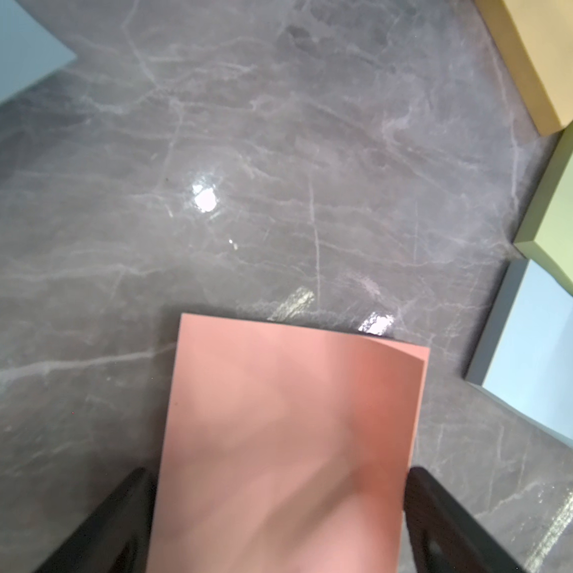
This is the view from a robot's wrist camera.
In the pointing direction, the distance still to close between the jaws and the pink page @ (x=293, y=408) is 1.6 centimeters.
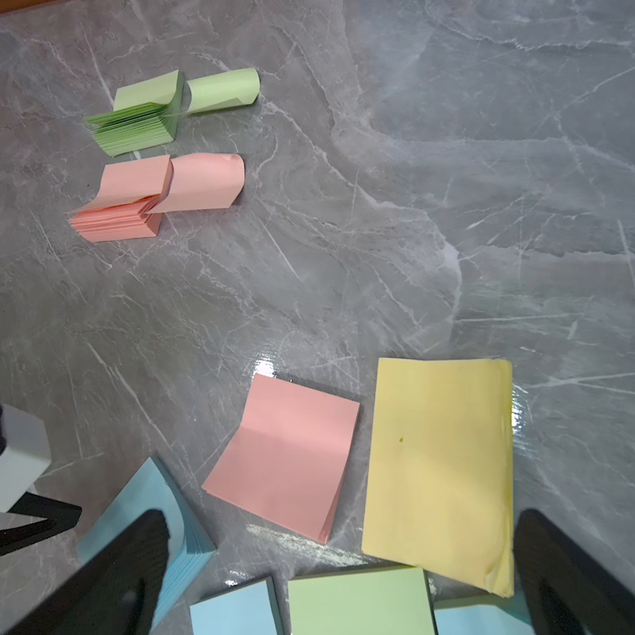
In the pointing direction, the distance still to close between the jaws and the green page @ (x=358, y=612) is 4.7 centimeters.
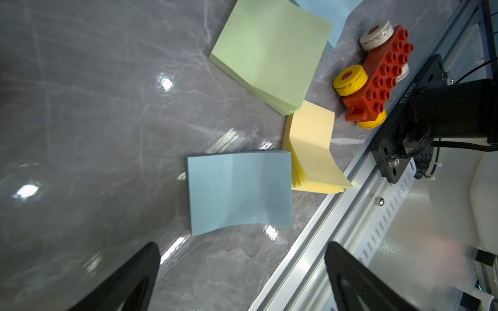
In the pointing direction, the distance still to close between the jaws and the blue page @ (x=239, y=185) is 4.5 centimeters.
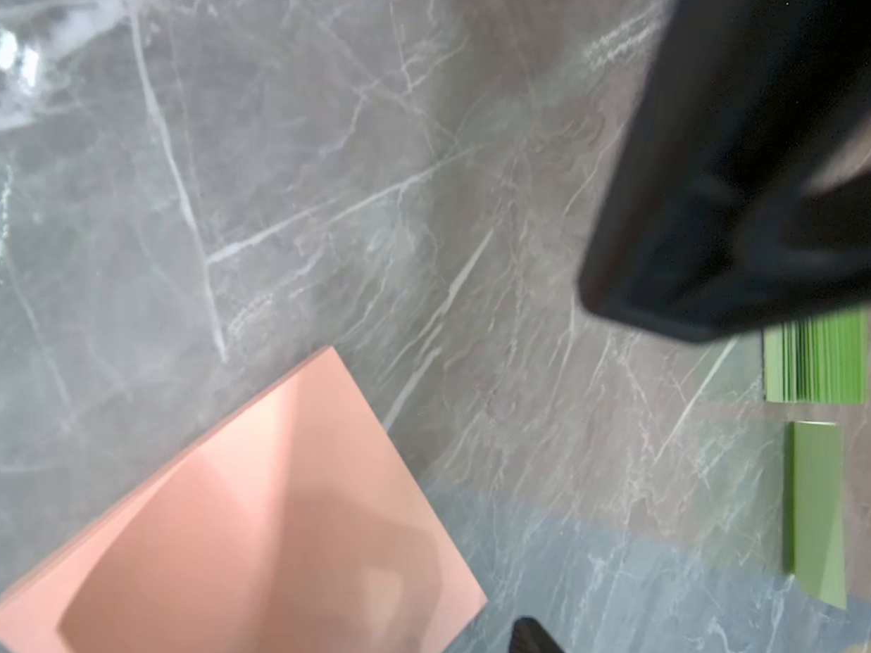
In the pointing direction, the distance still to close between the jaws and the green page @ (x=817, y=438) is 14.6 centimeters.
